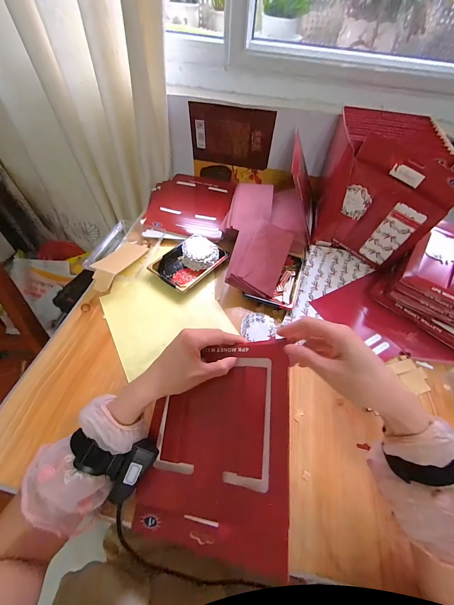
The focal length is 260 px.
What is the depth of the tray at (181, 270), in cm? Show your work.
Endpoints: (162, 281), (215, 243)
Real size ~ 15.1 cm
Size in the image = sqrt((215 - 162)**2 + (281 - 243)**2) = 65 px
Distance = focal length * real size / size in the image = 260 * 15.1 / 65 = 60.4 cm
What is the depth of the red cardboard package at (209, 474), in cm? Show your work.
Endpoints: (282, 339), (282, 581)
Real size ~ 31.3 cm
Size in the image = 581 - 339 = 242 px
Distance = focal length * real size / size in the image = 260 * 31.3 / 242 = 33.6 cm
